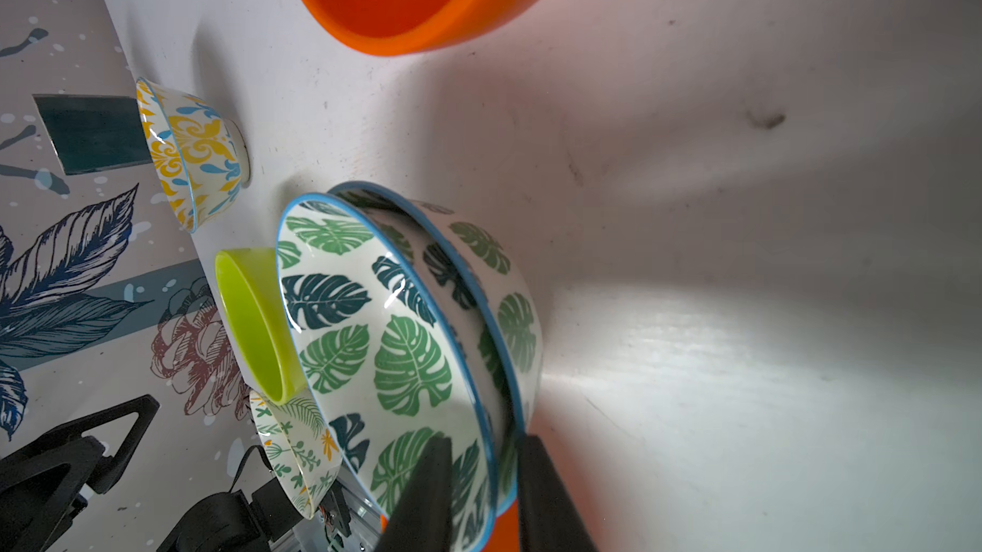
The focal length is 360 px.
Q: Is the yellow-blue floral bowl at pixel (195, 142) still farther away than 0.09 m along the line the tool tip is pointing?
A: yep
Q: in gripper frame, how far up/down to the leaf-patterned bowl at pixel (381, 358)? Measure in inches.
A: down by 1.3
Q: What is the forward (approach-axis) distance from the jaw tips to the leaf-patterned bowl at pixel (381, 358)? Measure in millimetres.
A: 69
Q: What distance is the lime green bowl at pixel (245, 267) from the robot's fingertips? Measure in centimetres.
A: 20.6
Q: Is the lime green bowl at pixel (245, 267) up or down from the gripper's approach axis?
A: down
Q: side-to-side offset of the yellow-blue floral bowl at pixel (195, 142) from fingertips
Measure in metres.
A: left by 0.222
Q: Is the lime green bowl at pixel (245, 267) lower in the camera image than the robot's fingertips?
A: nope
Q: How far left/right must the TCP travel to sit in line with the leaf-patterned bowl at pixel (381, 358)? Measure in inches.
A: left by 1.9
